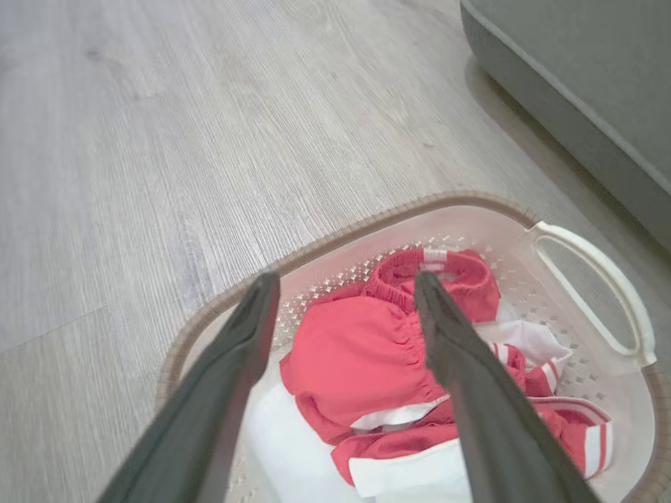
- Tell me the distance from the camera to the spot at pixel column 7, row 24. I need it in inches.
- 25.7 inches.
- Tell me the distance from the camera to the spot at pixel column 199, row 191. I need it in inches.
- 18.4 inches.
- Tell me the distance from the camera to the spot at pixel column 15, row 82. I need it in inches.
- 22.7 inches.
- Tell me the distance from the camera to the spot at pixel column 66, row 392. I need it in inches.
- 14.7 inches.
